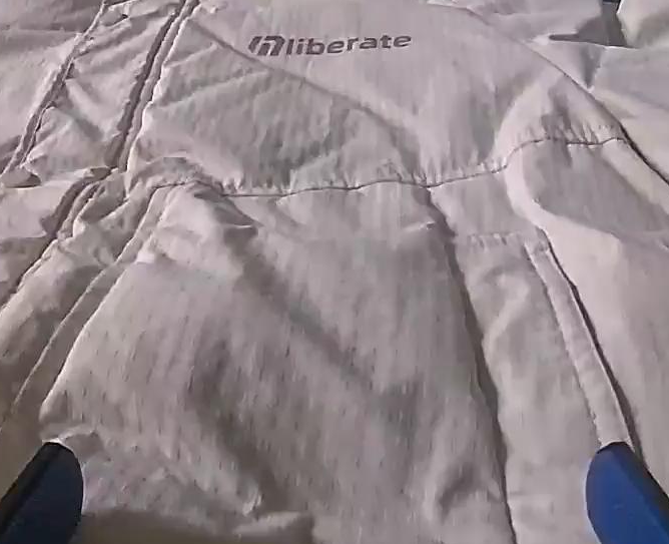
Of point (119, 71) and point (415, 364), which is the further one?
point (119, 71)

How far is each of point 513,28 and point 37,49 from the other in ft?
0.857

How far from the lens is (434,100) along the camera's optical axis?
23.8 centimetres

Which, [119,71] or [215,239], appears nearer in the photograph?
[215,239]

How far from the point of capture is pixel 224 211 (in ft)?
0.657

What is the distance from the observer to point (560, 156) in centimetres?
20.5

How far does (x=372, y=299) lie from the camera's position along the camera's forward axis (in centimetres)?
17.2

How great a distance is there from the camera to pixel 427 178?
21.2 centimetres

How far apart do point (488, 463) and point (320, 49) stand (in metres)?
0.205

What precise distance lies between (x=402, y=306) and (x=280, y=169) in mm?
75

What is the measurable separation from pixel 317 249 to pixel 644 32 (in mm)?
260

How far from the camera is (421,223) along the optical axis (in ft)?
0.630

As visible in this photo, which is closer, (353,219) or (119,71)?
(353,219)

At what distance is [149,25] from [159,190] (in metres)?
0.160

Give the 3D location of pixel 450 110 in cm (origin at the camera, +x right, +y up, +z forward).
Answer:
(4.5, 6.3, 23.3)

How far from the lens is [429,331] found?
0.539ft

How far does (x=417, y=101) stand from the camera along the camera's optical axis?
0.239m

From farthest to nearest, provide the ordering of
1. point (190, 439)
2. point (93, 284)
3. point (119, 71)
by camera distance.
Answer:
1. point (119, 71)
2. point (93, 284)
3. point (190, 439)

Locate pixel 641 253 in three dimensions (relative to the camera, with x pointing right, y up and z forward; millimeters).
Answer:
(88, 5, 162)

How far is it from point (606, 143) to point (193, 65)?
0.607 ft

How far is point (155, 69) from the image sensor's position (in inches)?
11.00

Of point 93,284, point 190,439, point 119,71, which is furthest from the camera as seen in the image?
point 119,71

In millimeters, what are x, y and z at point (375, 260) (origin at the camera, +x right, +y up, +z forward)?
(12, 3, 182)
